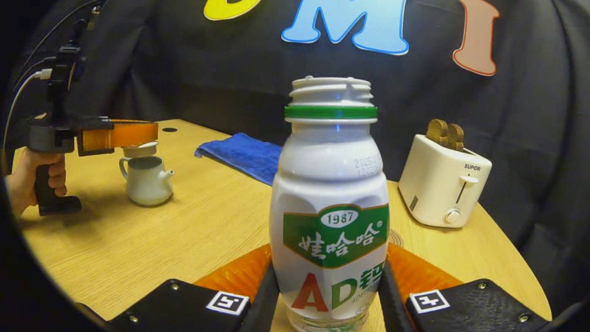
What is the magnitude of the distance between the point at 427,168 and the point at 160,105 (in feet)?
2.968

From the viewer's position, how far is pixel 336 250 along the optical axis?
79 mm

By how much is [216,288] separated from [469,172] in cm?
37.7

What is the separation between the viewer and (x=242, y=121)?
0.659m

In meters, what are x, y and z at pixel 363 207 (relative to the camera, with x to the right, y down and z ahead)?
(0.025, 0.018, 0.077)

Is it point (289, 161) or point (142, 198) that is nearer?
point (289, 161)

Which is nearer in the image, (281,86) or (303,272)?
(303,272)

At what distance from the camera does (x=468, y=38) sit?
0.349 metres

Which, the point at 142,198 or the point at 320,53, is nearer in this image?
the point at 142,198

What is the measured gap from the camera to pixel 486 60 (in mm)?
353

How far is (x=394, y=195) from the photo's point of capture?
0.464 metres

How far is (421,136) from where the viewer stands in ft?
1.352

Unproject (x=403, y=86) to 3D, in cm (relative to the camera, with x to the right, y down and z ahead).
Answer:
(26.7, -22.3, 46.3)

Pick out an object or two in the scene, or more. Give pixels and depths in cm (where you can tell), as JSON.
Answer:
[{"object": "water bottle", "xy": [329, 219]}, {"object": "teapot", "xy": [147, 181], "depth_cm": 26.6}, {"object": "lid", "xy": [140, 149], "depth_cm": 24.1}]

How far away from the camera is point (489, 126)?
0.416 metres

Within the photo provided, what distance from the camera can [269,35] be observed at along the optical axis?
0.528 m

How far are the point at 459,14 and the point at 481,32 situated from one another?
8.9cm
